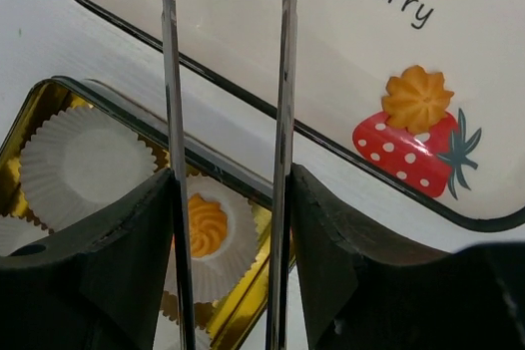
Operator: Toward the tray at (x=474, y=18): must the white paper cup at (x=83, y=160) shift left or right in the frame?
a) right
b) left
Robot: a) right
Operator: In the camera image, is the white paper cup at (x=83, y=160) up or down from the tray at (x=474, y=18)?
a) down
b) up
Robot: a) down
